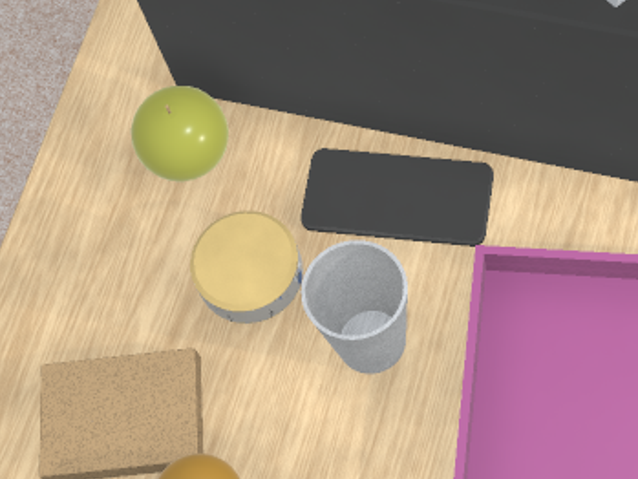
- The cup at pixel (359, 304) to the point at (108, 397), how far?
- About 0.7 ft apart.
- Distance of the point at (415, 97) relative to the point at (576, 408)?
- About 0.9 ft apart.
- Can you tell how far the cup at pixel (359, 304) is from the camera?
- About 4.0 ft from the camera.
